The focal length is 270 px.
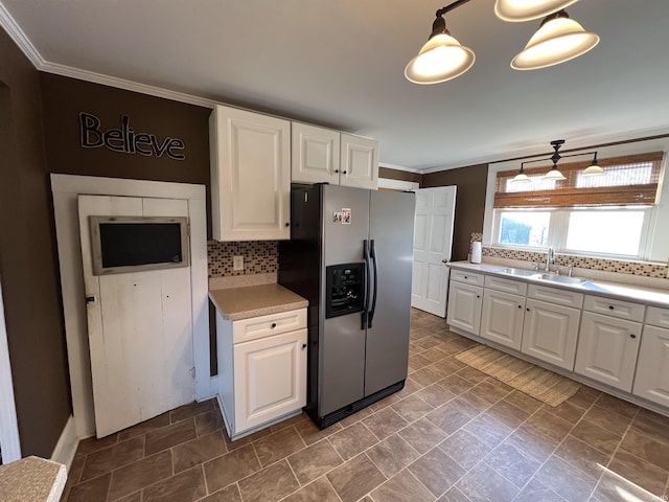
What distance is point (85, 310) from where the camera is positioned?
1790 millimetres

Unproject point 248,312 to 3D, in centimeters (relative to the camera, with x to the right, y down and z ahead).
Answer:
(-54, 38, 171)

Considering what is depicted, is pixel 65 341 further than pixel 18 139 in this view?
Yes

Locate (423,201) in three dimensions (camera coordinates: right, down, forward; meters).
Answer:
(1.39, -0.77, 4.27)

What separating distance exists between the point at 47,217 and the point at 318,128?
1.82m

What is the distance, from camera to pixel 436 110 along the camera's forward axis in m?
2.12

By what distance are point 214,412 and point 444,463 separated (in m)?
1.64

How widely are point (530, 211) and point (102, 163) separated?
4230 millimetres

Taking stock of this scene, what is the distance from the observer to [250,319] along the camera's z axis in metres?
1.73

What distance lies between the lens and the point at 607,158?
2.75 meters

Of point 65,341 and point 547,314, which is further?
point 547,314

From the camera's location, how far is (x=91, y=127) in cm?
171

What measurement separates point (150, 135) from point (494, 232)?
3.95 m

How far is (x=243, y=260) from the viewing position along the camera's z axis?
2285 mm

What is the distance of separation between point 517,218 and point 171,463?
418 cm

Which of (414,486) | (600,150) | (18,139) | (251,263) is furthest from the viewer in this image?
(600,150)

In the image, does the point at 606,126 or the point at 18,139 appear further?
the point at 606,126

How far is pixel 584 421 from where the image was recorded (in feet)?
6.78

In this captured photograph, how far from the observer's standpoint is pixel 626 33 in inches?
48.9

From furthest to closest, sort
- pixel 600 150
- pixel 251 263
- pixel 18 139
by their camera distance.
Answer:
pixel 600 150, pixel 251 263, pixel 18 139

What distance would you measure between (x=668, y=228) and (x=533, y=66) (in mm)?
2769

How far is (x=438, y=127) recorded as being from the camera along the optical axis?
249 cm

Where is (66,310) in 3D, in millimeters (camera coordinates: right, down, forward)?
(-1691, 372, 1733)
